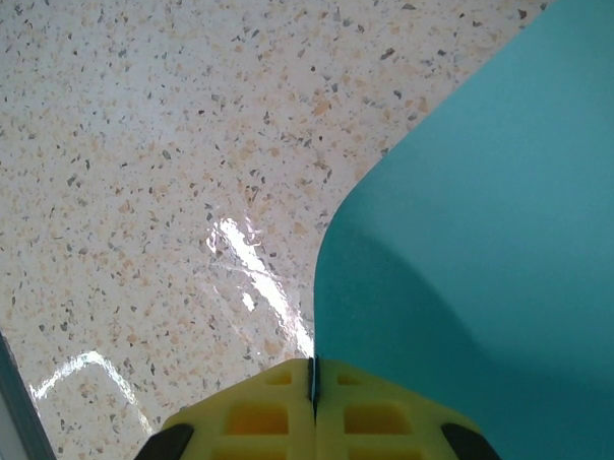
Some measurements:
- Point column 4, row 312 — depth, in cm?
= 17.1
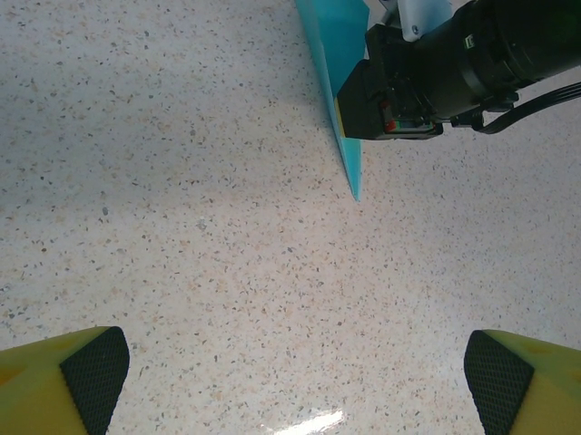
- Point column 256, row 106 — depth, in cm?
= 29.8
